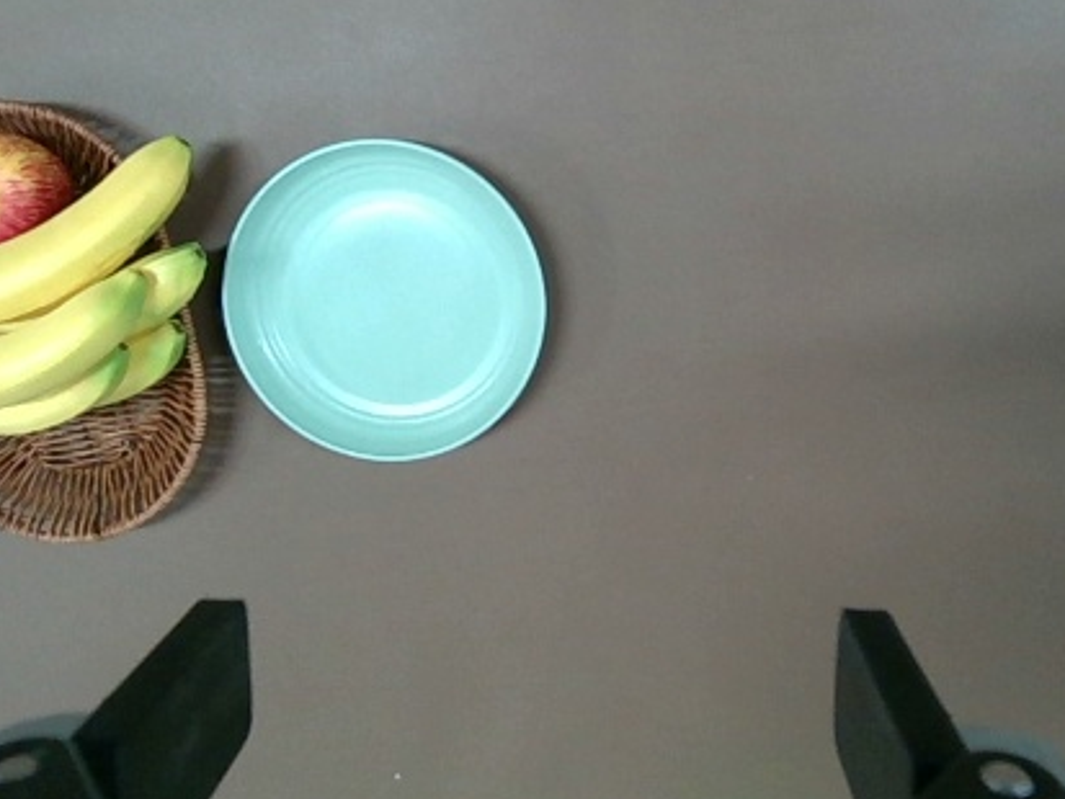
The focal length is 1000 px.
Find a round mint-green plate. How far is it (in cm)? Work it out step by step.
Pixel: (382, 295)
Edge pixels: (223, 300), (545, 300)
Apparent span = 545 - 223 = 322 px
Physical span: about 19.7 cm
Distance = focal length * physical span / apparent span = 1000 * 19.7 / 322 = 61.2 cm
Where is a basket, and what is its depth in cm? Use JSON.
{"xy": [86, 480], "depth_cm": 64.4}
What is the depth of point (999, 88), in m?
0.59
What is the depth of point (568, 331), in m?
0.63
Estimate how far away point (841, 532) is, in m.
0.64
